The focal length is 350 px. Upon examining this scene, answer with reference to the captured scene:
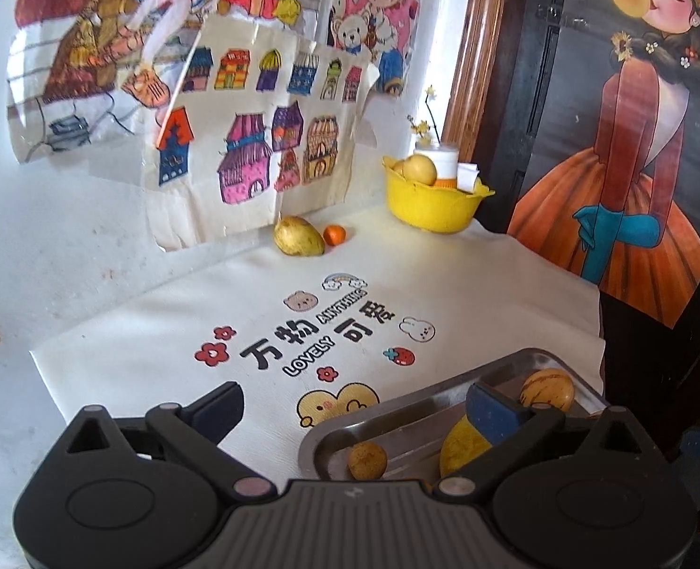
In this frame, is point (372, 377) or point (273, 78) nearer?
point (372, 377)

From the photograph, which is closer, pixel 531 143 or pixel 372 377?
pixel 372 377

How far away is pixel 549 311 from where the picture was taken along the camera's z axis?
0.453 meters

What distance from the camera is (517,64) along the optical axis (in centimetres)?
68.6

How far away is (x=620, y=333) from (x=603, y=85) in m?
0.669

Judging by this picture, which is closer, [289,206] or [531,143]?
[289,206]

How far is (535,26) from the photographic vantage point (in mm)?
608

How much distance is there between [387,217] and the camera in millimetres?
646

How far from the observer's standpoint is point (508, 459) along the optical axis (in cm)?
6.4

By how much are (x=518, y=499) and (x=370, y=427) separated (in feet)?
0.685

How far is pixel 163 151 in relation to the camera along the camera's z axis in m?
0.297

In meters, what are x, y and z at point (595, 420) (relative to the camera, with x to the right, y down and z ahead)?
(0.071, 0.038, 0.077)

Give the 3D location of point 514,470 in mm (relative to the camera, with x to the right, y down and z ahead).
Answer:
(36, 40, 62)

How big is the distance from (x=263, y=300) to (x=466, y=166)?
0.483m

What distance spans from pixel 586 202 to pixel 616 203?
3.41 inches

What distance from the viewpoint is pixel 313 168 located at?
493 millimetres

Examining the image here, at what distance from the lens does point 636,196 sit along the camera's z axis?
0.632 m

